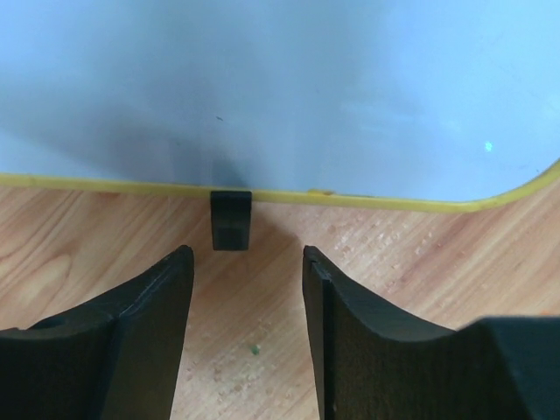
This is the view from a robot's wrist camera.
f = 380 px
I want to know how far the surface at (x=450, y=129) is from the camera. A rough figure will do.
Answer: 102 mm.
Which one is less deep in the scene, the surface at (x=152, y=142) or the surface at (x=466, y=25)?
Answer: The surface at (x=466, y=25).
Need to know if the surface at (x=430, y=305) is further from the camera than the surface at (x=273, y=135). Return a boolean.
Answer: True
